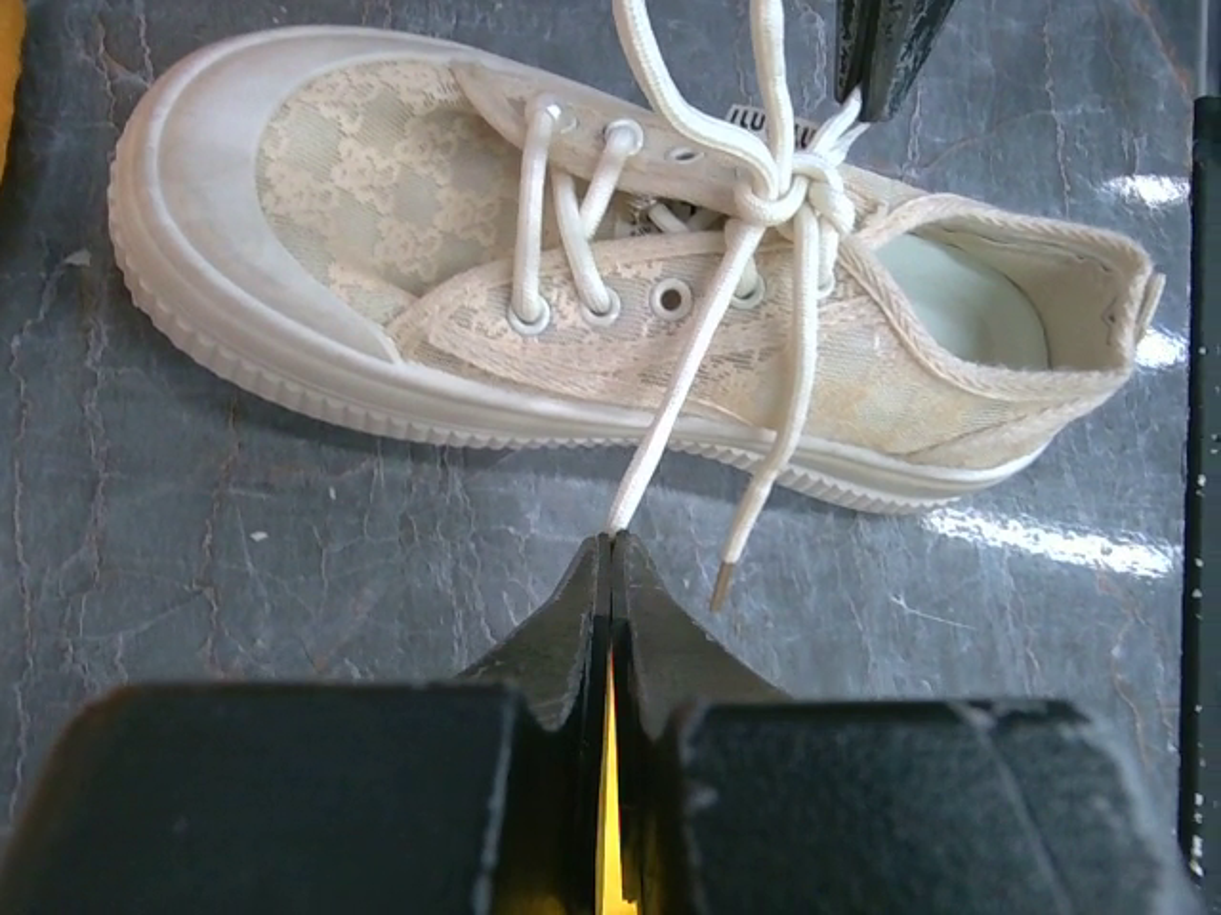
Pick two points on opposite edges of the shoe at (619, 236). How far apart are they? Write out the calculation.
Actual size ≈ 21.5 cm
Opposite edges: (175, 67), (1082, 413)
Size in the image = √((1082 − 175)² + (413 − 67)²) = 971 px
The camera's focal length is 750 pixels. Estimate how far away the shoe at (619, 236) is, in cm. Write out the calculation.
Depth = focal length × actual size ÷ size in the image = 750 × 21.5 ÷ 971 = 16.6 cm
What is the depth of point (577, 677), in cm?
8.0
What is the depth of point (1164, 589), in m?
0.276
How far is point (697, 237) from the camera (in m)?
0.162
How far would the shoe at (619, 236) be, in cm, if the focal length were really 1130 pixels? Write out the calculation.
Depth = focal length × actual size ÷ size in the image = 1130 × 21.5 ÷ 971 = 25.0 cm
